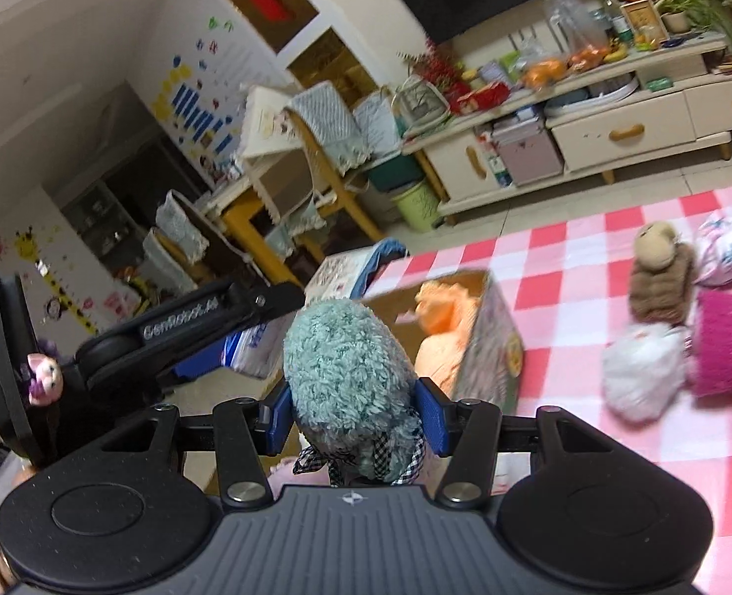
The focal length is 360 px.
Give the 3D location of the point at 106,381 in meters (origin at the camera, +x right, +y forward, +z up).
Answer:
(-0.151, 0.173, -0.050)

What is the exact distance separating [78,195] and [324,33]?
3.592 meters

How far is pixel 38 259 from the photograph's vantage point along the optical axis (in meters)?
2.416

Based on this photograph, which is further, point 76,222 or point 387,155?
point 76,222

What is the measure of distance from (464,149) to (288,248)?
3.158ft

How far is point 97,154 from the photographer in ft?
10.354

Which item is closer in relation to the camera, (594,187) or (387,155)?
(594,187)

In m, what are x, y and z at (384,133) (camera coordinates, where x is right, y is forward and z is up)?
(0.087, 1.553, 0.740)

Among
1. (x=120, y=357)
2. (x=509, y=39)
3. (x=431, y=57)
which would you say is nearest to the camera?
(x=120, y=357)

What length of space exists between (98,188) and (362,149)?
12.107 ft

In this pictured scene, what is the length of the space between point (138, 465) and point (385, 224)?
200.6 centimetres

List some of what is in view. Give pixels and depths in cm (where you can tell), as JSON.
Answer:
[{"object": "tissue pack", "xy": [250, 349]}, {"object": "fluffy teal plush", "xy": [346, 369], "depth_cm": 11.3}, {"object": "box", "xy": [490, 344]}, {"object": "patterned ball", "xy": [725, 250]}, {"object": "brown plush", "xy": [661, 275]}, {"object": "orange plush", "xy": [445, 324]}]

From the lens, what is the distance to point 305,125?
139.9cm

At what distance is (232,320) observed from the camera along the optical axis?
0.728ft

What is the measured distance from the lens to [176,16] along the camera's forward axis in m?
1.715

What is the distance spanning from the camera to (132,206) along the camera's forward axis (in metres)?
3.656

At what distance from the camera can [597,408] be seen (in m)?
0.221

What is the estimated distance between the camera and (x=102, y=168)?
3.360 m
